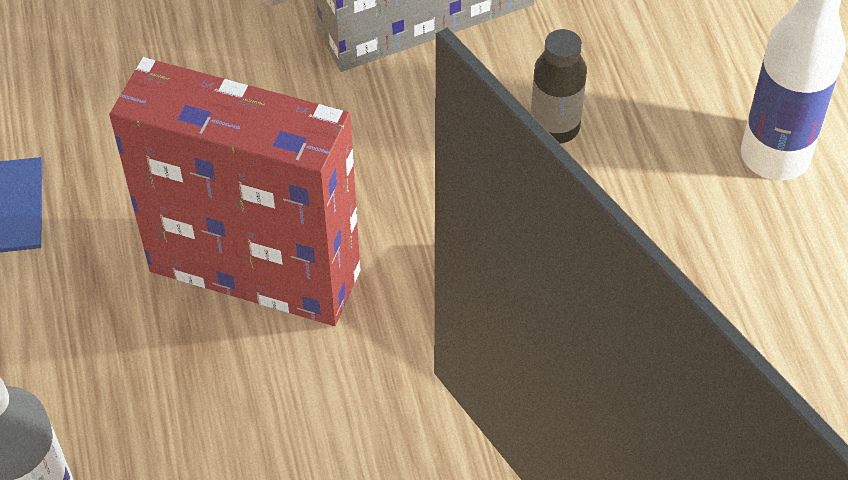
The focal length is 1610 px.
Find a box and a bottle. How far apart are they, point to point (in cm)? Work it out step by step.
Box: pixel (241, 188), depth ≈ 116.1 cm
Bottle: pixel (560, 85), depth ≈ 132.1 cm
Difference in the image plane ≈ 26.0 cm
Depth difference = 132.1 - 116.1 = 16.0 cm
Total distance = sqrt(difference in the image plane^2 + depth difference^2) = sqrt(26.0^2 + 16.0^2) = 30.5 cm
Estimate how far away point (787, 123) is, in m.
1.298
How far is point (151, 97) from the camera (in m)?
1.149
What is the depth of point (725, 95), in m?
1.413
